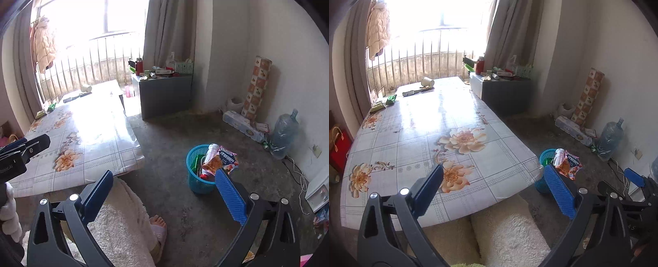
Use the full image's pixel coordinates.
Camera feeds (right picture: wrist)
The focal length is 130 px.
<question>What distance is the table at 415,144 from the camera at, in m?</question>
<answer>0.315</answer>
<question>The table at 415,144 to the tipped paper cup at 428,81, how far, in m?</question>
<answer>0.638</answer>
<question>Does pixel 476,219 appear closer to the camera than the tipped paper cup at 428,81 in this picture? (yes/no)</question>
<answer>Yes</answer>
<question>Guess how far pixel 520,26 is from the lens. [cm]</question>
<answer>100.6</answer>
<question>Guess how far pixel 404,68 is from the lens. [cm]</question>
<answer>160.9</answer>
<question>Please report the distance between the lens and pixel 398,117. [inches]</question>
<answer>15.8</answer>
